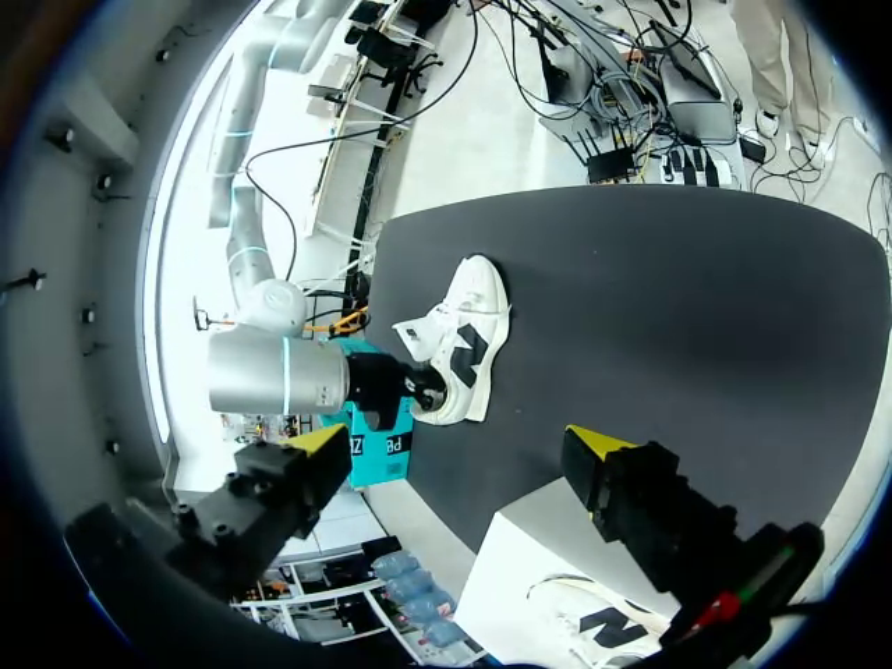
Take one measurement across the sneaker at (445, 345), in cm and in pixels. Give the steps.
Physical span ≈ 15.4 cm
Edge pixels: (411, 354), (507, 331)
Apparent span = sqrt((507 - 411)^2 + (354 - 331)^2) = 99 px
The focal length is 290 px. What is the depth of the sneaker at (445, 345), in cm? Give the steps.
Distance = focal length * physical span / apparent span = 290 * 15.4 / 99 = 45.1 cm
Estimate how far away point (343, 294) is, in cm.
312.6
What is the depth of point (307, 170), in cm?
269.2
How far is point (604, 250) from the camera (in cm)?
33.5
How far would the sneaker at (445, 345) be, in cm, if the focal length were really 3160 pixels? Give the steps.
Distance = focal length * physical span / apparent span = 3160 * 15.4 / 99 = 491.6 cm
